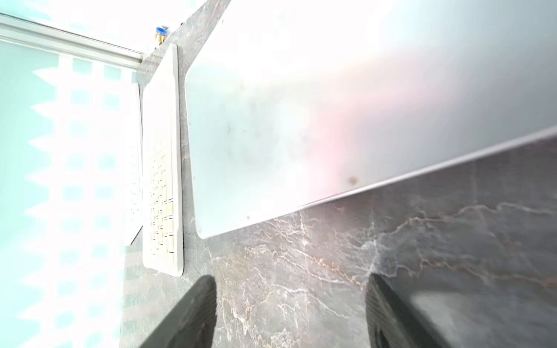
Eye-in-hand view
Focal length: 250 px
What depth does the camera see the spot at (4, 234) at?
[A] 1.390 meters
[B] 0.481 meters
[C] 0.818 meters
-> [B] 0.481 meters
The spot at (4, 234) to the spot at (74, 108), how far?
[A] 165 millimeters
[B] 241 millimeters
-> [B] 241 millimeters
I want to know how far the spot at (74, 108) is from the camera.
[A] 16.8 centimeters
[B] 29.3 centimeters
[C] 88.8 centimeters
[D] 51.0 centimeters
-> [D] 51.0 centimeters
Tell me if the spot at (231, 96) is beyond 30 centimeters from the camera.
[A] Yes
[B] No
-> [B] No
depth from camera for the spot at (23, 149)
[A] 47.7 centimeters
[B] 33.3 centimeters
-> [A] 47.7 centimeters
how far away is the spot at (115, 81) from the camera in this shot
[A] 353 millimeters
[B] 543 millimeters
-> [B] 543 millimeters
